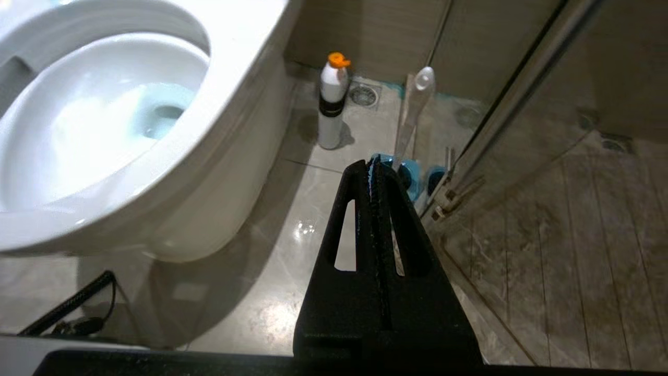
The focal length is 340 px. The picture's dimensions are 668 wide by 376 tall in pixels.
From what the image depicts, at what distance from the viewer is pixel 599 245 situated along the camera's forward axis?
735mm

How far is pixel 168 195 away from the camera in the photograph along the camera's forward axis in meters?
0.401

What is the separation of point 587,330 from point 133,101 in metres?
0.949

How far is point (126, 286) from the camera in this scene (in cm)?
67.1

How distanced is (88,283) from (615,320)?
3.391 feet

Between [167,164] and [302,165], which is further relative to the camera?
[302,165]

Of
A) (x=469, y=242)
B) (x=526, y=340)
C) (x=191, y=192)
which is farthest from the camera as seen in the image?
(x=469, y=242)

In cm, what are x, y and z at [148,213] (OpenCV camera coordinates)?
(-21.5, 3.0, 39.2)

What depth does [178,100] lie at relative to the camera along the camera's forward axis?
24.25 inches

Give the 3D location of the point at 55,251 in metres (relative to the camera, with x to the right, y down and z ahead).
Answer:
(-0.284, 0.066, 0.344)

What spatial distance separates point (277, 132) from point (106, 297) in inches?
19.35

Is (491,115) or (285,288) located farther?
(285,288)

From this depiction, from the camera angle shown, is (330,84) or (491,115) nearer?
(491,115)

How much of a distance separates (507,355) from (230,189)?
58.9cm

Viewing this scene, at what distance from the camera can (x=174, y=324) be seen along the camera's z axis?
2.077ft

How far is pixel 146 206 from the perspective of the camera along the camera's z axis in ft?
1.235

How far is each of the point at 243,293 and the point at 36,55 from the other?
0.508 metres

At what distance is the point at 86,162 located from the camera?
1.740 ft

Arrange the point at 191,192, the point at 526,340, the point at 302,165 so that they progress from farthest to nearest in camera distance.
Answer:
the point at 302,165 > the point at 526,340 > the point at 191,192

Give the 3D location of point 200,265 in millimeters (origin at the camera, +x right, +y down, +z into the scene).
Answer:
(-275, 160, 695)

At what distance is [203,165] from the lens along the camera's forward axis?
1.455 feet

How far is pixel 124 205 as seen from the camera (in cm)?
34.5

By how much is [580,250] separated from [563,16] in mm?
642
